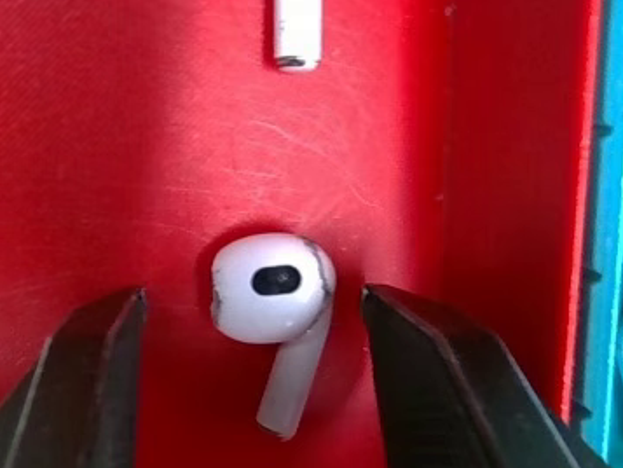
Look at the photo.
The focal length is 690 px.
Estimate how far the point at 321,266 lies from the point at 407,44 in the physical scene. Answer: Estimated: 3.5 cm.
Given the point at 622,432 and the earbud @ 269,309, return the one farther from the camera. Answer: The point at 622,432 is the more distant one.
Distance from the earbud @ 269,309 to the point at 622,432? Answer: Best guess: 6.8 cm.
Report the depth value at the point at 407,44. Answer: About 10.6 cm from the camera.
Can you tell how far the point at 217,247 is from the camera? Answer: Roughly 10.2 cm from the viewpoint.
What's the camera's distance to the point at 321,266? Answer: That's 10.2 cm.
